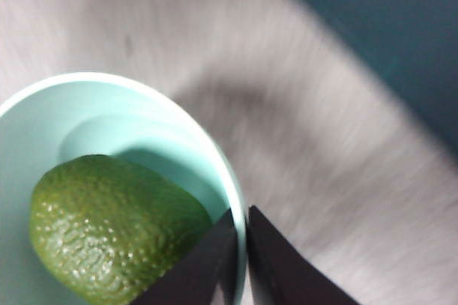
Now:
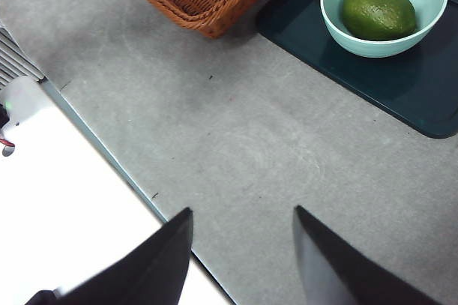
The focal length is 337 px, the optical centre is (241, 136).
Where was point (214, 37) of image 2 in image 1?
out of view
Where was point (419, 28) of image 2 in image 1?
out of view
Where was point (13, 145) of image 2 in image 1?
out of view
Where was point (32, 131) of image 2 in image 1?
out of view
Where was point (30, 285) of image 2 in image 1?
out of view
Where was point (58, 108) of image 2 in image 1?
out of view
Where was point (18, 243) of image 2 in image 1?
out of view
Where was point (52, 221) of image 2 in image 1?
out of view
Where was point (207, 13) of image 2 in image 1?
out of view
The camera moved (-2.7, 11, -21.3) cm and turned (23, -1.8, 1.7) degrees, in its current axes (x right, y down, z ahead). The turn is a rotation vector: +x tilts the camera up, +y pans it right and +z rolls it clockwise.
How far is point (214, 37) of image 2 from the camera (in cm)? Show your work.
Same point in image 1: out of view, so can't triangulate
Estimated depth ≈ 44.3 cm
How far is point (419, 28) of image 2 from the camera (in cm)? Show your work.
Same point in image 1: out of view, so can't triangulate
Estimated depth ≈ 35.3 cm
